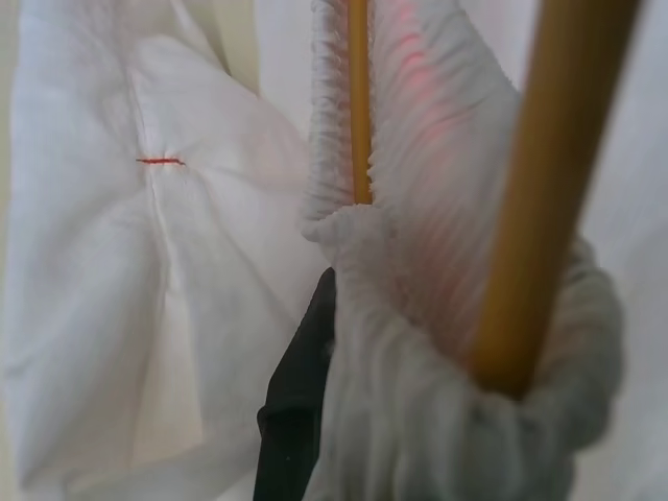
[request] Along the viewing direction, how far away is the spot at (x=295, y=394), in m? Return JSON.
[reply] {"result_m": 0.069}
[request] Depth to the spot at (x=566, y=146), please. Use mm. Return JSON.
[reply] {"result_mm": 82}
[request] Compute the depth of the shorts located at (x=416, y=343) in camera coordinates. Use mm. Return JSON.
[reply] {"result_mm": 94}
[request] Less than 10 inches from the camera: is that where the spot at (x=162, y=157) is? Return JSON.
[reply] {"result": true}
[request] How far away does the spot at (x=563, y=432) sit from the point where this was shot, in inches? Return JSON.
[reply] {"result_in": 2.6}
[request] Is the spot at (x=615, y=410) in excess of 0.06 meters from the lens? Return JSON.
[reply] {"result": true}
